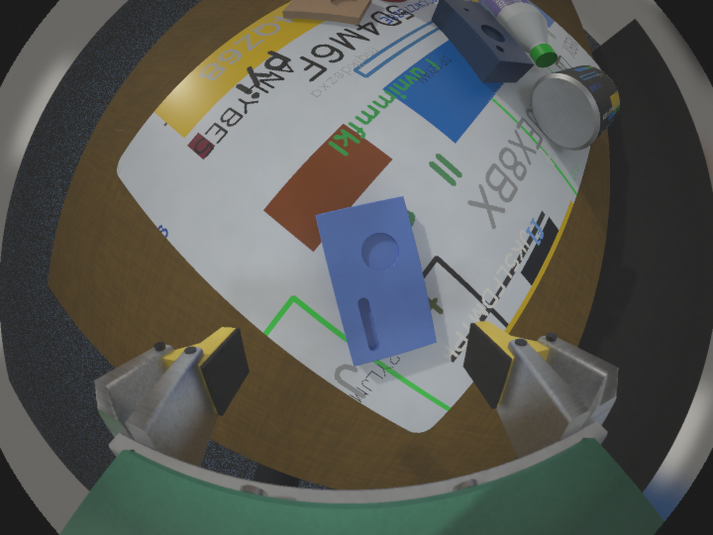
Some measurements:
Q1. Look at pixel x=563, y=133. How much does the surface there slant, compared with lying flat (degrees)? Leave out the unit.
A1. 90

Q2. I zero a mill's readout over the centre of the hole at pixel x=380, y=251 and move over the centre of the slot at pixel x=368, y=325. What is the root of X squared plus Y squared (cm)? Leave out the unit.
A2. 4

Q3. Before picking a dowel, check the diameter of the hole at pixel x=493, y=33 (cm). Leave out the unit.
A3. 3

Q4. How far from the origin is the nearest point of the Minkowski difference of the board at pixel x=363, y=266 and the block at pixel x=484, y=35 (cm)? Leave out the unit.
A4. 16

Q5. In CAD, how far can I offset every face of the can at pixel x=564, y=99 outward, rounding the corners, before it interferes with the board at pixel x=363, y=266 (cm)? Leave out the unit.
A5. 17

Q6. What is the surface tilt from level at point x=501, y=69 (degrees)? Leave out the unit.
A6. 90

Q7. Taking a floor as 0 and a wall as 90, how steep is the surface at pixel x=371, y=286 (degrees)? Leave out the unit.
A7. 0

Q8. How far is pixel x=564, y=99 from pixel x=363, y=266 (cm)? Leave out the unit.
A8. 22

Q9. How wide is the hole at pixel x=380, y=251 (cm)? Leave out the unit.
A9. 2

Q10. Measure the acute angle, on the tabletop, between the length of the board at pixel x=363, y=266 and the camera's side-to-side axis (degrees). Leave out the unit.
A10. 76

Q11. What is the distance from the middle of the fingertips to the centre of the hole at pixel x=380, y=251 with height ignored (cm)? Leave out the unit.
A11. 5

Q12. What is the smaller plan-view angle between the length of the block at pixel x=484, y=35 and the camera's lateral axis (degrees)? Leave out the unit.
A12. 68

